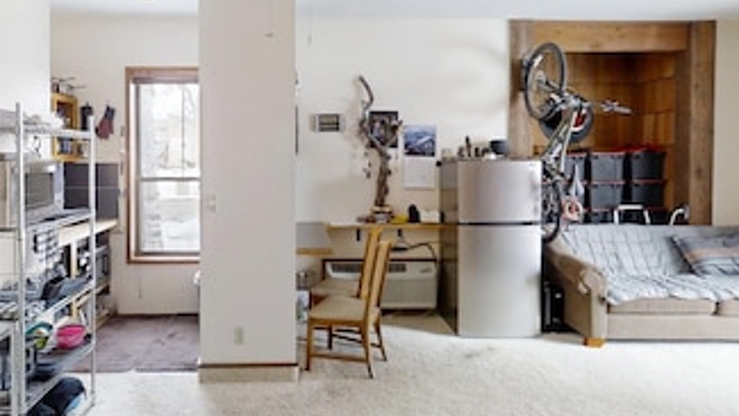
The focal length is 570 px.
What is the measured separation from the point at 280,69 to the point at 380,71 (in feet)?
6.39

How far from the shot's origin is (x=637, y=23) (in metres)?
5.53

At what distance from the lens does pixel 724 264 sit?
514 centimetres

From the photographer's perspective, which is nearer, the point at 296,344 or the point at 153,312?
the point at 296,344

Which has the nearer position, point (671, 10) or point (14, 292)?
point (14, 292)

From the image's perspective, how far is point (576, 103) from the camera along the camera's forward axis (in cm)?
510

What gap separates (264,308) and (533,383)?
5.86 feet

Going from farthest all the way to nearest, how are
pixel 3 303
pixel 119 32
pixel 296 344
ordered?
pixel 119 32 > pixel 296 344 > pixel 3 303

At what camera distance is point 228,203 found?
352 cm

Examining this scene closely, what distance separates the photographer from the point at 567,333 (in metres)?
4.94

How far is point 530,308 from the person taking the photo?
4.81m

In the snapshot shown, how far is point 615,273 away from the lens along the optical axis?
16.7ft

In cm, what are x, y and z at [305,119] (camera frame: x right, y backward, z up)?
(-63, -521, 84)

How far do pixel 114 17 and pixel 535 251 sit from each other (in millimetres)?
4124

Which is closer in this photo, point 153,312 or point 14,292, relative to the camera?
point 14,292

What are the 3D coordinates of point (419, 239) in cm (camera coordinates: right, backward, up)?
(42, -539, -27)

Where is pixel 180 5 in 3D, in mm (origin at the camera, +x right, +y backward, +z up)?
(-1565, -4374, 1665)

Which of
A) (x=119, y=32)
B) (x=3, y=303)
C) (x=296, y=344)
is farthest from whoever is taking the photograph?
(x=119, y=32)

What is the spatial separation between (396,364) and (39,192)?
2558 mm

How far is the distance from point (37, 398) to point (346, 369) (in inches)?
76.1

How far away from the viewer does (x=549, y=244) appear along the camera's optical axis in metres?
5.13

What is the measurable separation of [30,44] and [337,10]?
2.51m

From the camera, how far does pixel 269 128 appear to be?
351cm
